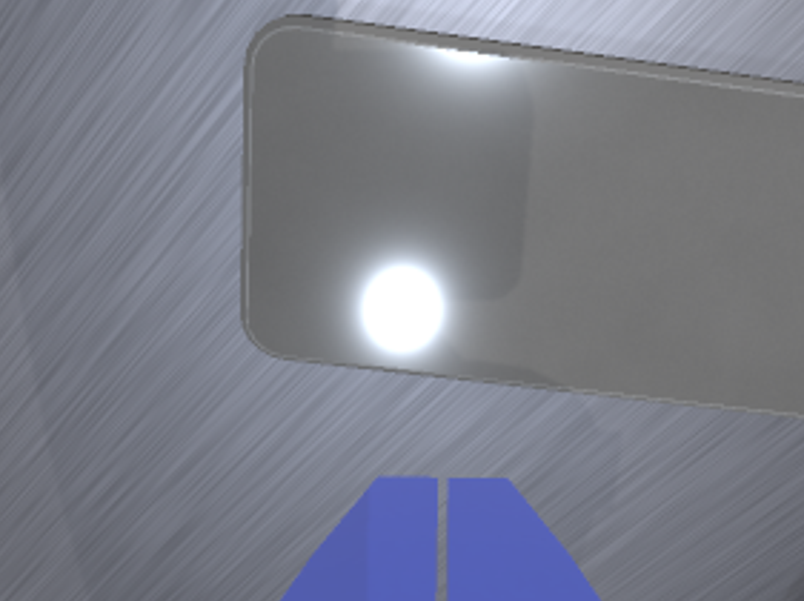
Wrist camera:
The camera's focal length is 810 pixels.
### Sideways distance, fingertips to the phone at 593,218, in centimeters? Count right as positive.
3

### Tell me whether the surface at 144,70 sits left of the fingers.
yes

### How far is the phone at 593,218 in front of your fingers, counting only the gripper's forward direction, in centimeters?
9

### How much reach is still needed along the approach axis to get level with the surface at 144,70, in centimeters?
10

